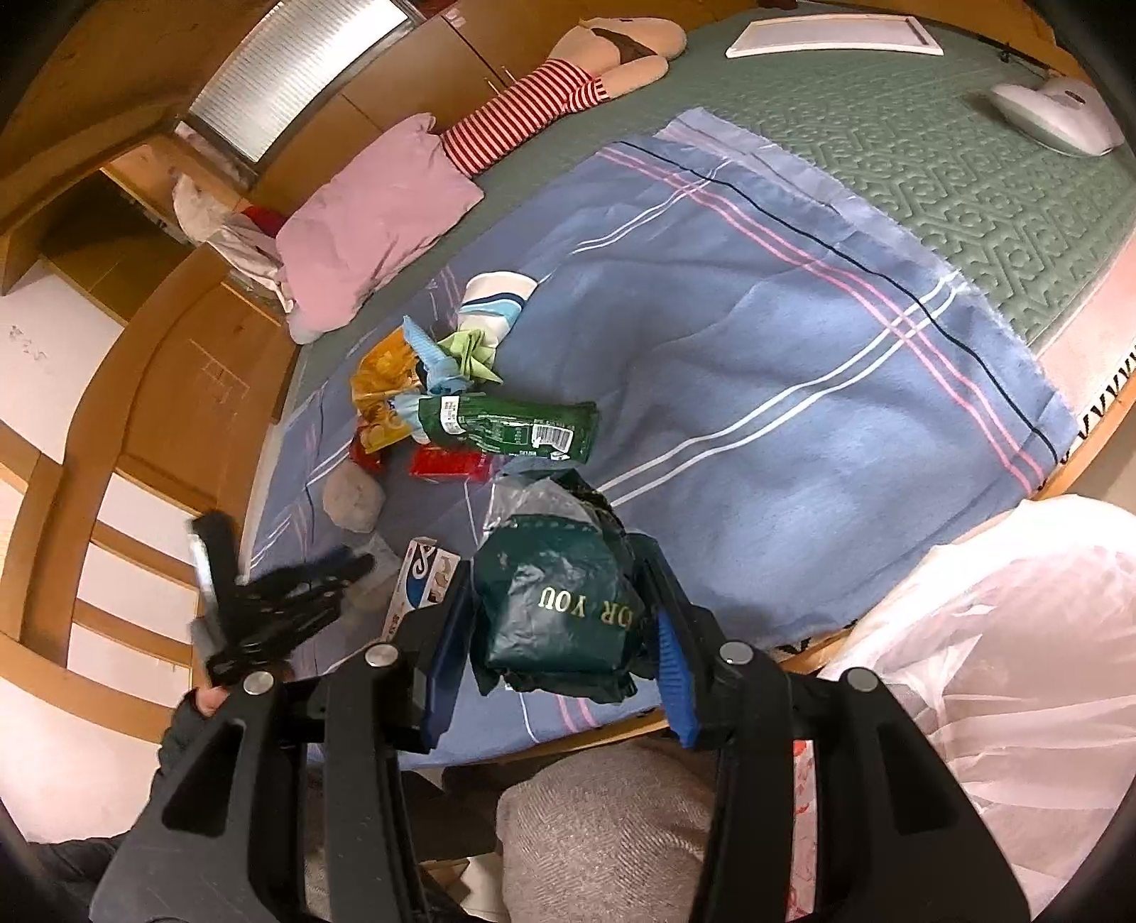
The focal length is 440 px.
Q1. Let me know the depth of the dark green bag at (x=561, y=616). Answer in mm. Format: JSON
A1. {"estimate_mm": 95}

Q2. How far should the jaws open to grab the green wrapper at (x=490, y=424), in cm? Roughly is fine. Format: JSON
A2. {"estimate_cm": 4}

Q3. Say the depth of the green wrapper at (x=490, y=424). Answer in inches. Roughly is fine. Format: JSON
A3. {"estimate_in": 13}

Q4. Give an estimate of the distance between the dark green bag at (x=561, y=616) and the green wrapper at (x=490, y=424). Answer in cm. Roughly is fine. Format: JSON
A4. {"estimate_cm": 25}

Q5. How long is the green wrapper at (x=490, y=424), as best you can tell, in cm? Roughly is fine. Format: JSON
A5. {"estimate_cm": 14}

